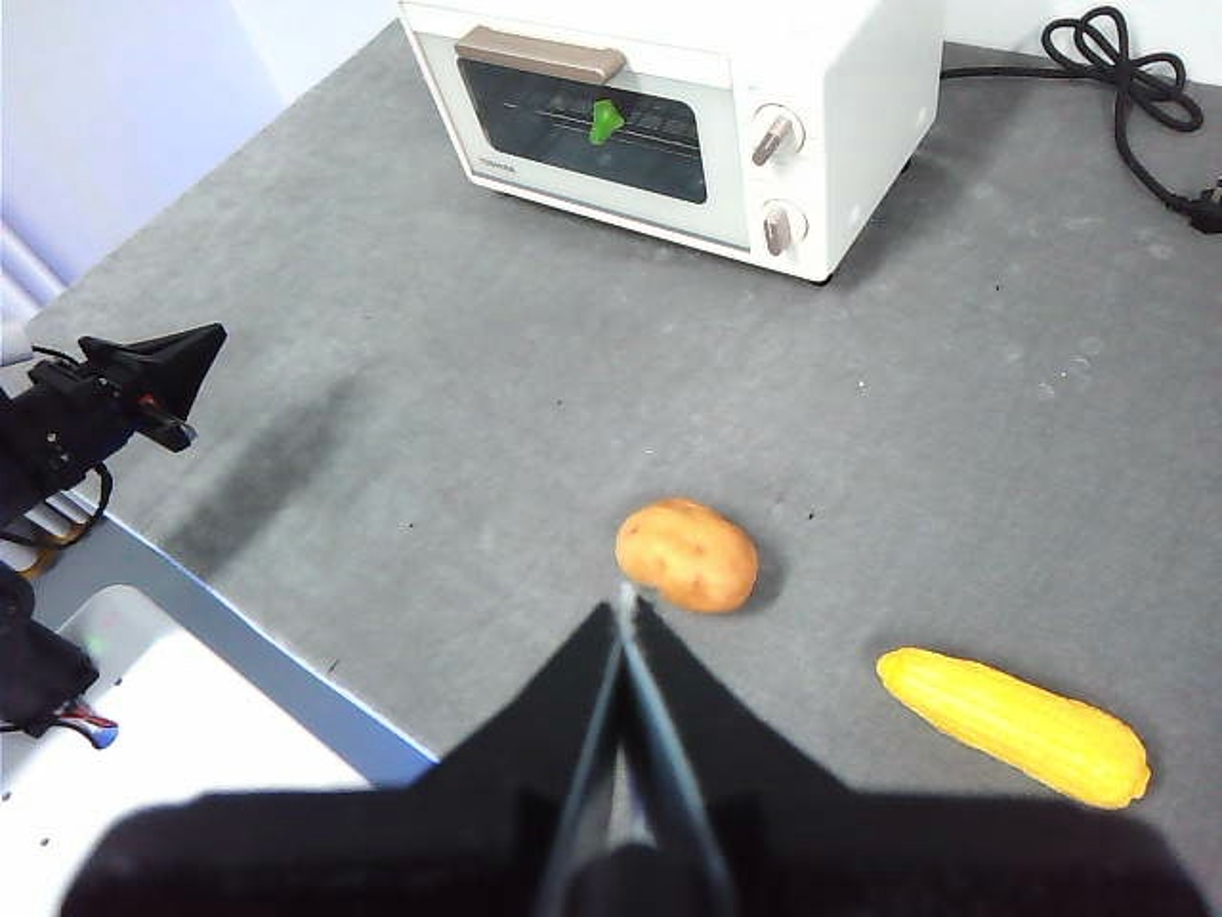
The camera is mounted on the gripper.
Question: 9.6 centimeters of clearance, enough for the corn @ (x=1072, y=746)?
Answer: yes

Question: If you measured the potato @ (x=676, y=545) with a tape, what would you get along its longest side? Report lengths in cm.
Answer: around 8.7 centimeters

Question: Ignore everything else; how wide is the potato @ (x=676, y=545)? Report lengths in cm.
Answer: around 6.0 centimeters

